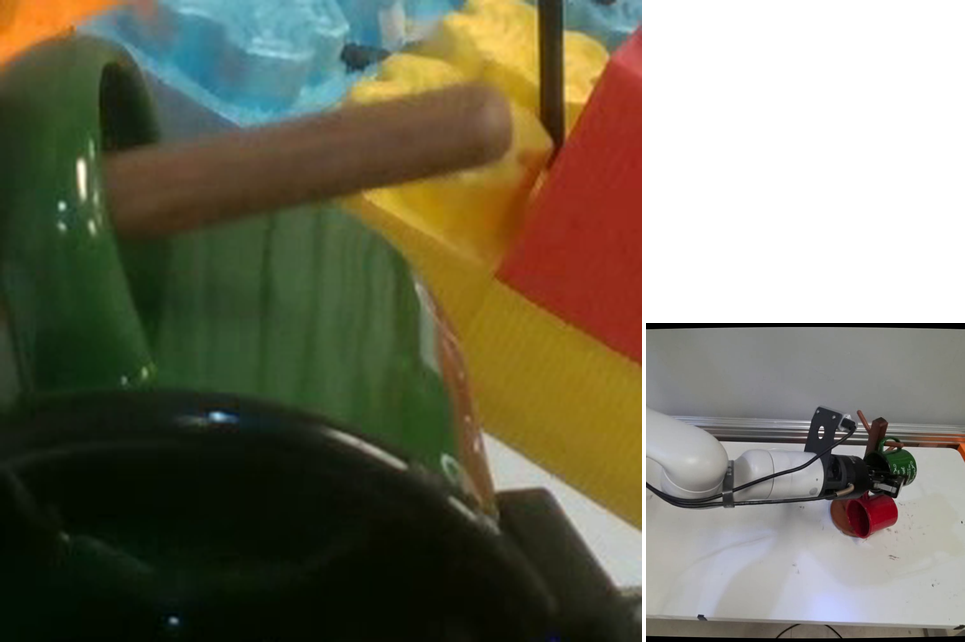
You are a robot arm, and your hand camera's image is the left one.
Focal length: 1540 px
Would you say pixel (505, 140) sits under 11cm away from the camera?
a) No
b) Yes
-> a) No
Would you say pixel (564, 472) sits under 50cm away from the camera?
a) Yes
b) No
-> b) No
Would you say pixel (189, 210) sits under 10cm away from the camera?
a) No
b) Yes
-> a) No
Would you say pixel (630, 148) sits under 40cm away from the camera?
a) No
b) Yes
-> a) No
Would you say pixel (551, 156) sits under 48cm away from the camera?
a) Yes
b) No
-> b) No
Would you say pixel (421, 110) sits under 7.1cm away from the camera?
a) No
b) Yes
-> a) No
